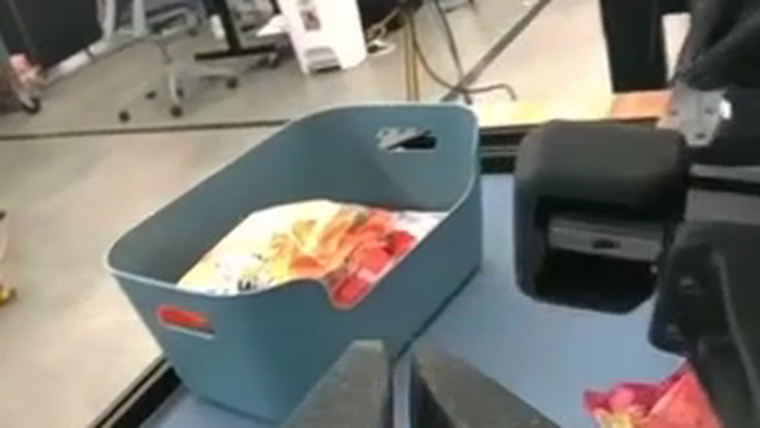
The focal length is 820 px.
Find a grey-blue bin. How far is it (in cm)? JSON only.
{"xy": [274, 335], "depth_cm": 49.3}
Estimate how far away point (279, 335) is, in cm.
49.3
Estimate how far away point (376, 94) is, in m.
3.69
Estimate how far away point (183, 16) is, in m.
4.50
